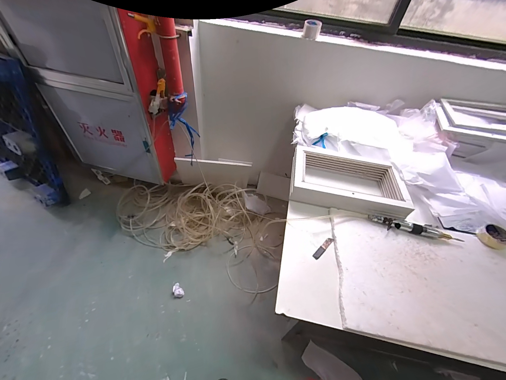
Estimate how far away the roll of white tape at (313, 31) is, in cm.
119.6
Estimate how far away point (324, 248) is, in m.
0.74
